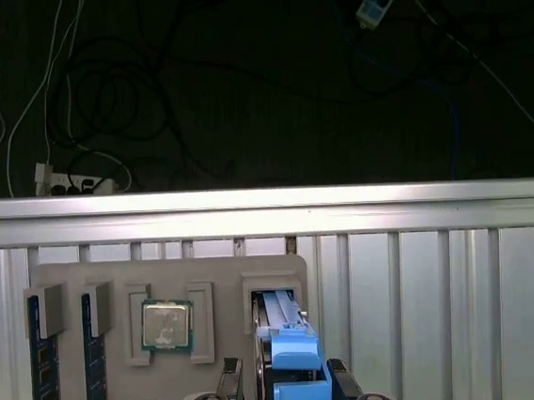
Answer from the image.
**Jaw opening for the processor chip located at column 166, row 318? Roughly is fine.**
3 centimetres

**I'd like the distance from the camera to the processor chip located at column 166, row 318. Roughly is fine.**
27 centimetres

